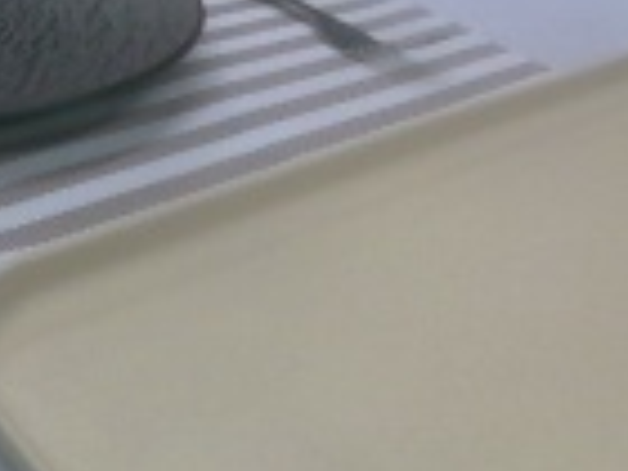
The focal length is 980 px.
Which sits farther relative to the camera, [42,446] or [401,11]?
[401,11]

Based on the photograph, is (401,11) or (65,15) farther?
(401,11)

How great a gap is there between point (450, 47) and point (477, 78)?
0.032 metres

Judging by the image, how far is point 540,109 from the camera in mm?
385

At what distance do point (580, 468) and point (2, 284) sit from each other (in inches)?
5.62

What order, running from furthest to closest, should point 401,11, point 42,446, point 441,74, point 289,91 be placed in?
point 401,11 → point 441,74 → point 289,91 → point 42,446

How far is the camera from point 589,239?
0.314 metres

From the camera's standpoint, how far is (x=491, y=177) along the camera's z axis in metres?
0.336

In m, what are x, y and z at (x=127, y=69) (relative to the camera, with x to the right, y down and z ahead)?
(-0.066, -0.058, 0.335)

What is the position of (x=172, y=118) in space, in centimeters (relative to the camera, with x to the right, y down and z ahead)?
(-5.1, -4.2, 34.2)

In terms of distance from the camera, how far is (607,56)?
1.513ft

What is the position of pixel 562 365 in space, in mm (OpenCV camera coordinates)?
(63, 33, 259)

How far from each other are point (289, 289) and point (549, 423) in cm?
7.4

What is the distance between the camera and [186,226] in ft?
0.905

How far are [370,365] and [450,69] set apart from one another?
20.8cm

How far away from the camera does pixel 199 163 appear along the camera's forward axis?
1.047 ft

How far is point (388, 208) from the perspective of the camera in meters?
0.309

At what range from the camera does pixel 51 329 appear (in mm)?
235

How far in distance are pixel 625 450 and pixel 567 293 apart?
0.061 m

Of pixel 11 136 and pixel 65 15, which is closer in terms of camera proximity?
pixel 11 136

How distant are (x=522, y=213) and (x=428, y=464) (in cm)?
12.3

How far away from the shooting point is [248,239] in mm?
282

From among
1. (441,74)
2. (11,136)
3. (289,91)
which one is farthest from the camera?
(441,74)
